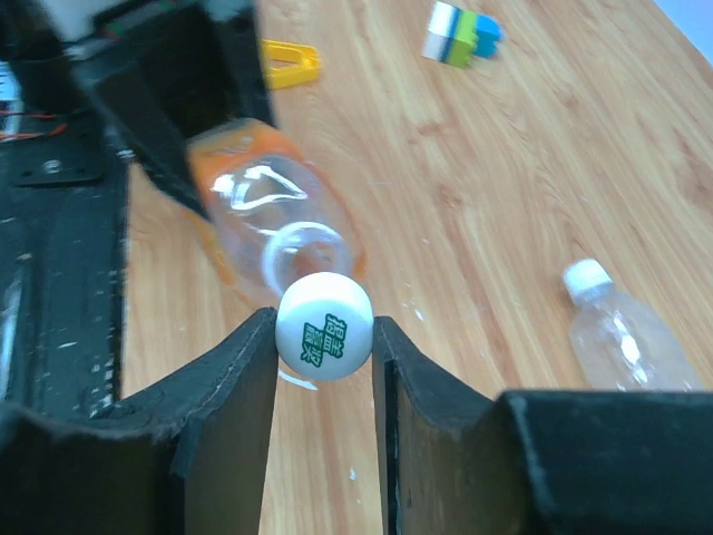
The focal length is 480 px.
What depth would a depth sensor at the camera report for the point at (74, 285), in inches?
13.2
What depth would a depth sensor at the camera report for the point at (13, 344), in inches?
12.0
What depth would a depth sensor at the camera report for the point at (325, 98), in inches?
18.9
What depth would a depth sensor at the camera report for the point at (57, 360), in inches?
12.1
